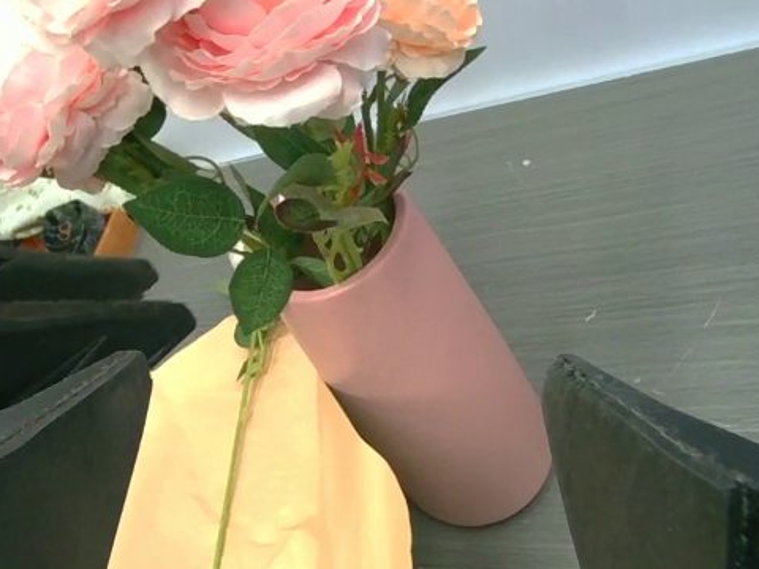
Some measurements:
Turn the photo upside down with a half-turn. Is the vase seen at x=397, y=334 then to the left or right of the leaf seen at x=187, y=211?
Left.

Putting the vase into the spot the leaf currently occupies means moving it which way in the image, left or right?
Left.

